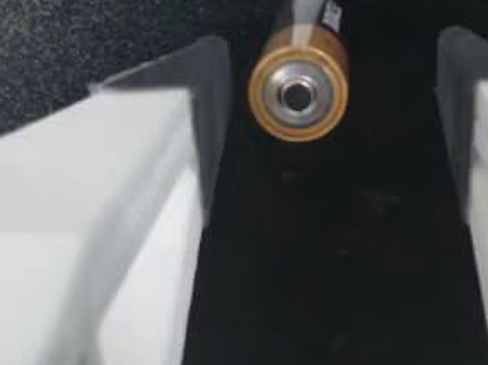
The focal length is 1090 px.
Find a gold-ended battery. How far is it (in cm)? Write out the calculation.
Location: (297, 92)
Edges: (255, 66), (347, 66)
Apparent size = 347 - 255 = 92 px
True size ~ 1.3 cm
Distance from the camera = focal length * true size / apparent size = 1090 * 1.3 / 92 = 15.4 cm
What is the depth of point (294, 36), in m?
0.153
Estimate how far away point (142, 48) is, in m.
0.196
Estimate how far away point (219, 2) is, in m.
0.194
